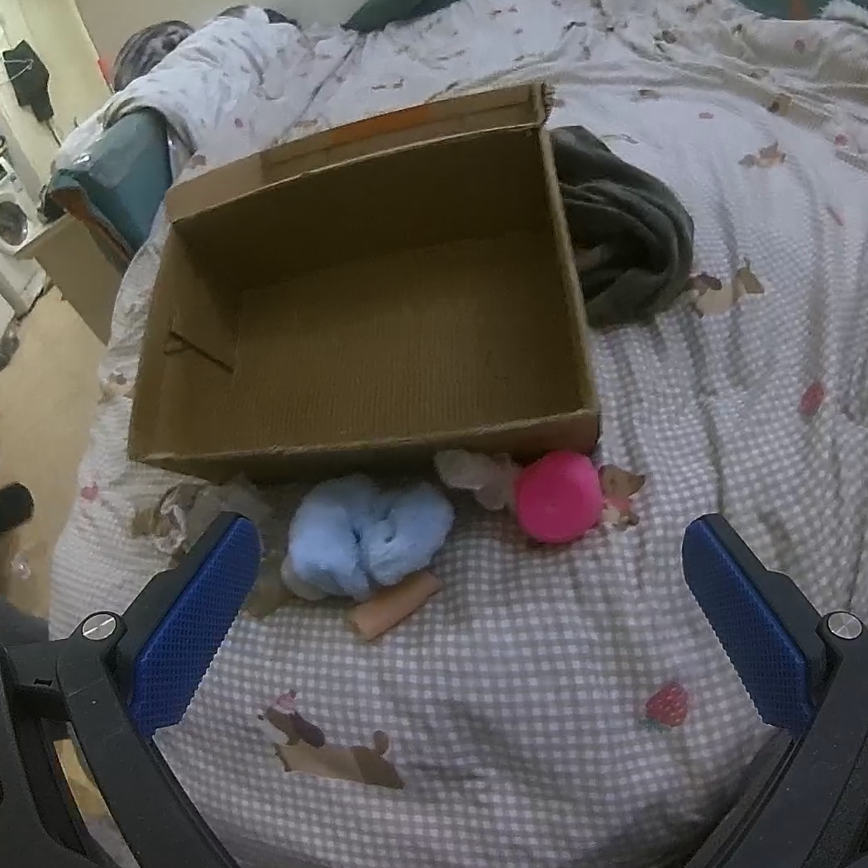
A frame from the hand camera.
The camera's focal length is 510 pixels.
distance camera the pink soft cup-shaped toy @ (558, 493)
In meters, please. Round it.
0.25 meters
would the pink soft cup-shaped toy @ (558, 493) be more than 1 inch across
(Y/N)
Y
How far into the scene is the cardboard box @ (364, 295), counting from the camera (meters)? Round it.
0.39 meters
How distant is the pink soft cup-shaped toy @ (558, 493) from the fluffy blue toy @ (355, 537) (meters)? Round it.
0.11 meters
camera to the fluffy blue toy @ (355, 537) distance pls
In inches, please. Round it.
10 inches
